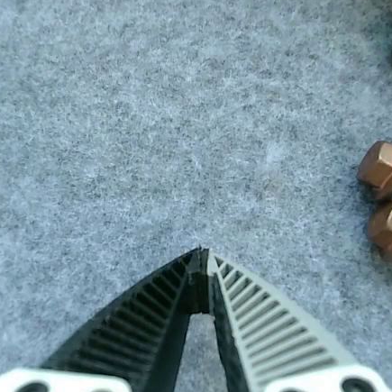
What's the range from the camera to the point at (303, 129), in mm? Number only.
136
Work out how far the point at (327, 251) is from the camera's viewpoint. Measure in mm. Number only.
132
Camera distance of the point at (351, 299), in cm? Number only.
13.0
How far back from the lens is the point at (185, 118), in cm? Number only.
14.1
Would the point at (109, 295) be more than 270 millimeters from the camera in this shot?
no
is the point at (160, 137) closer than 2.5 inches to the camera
no
